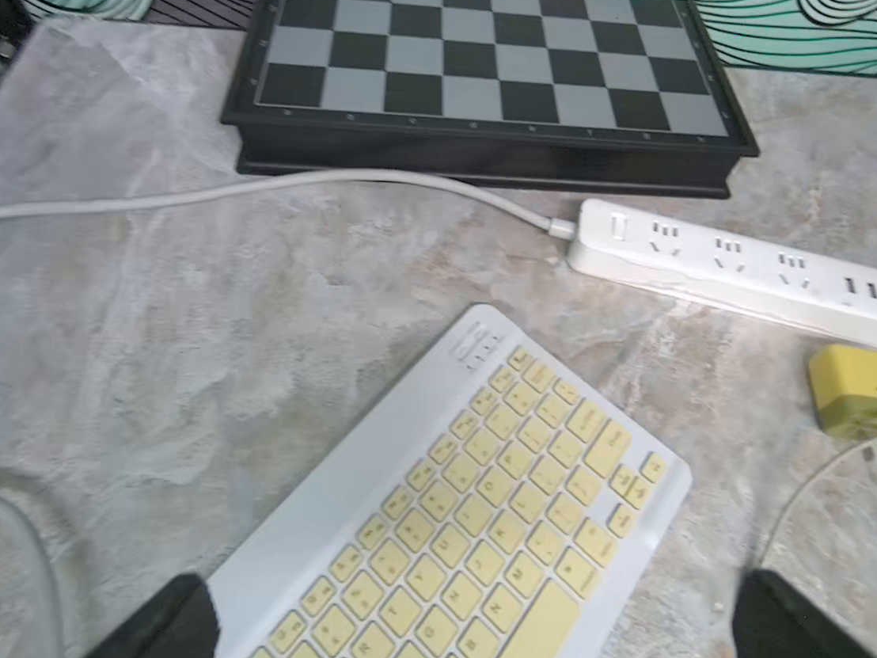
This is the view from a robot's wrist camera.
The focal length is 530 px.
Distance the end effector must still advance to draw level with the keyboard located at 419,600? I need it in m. About 0.099 meters, forward only.
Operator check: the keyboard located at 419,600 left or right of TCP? The keyboard located at 419,600? left.
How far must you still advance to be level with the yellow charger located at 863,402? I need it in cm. 17.4 centimeters forward.
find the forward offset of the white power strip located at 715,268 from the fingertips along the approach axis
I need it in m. About 0.244 meters.
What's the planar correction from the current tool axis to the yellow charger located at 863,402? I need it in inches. In the tool frame, pointing the fingers straight at the yellow charger located at 863,402 calls for a shift of 8.5 inches to the right and 3.7 inches down.
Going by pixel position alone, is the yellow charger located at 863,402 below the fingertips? No.
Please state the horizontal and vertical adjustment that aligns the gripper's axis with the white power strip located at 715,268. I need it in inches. To line the gripper up with the white power strip located at 715,268 in its own frame, it should move 6.1 inches to the right and 2.0 inches down.
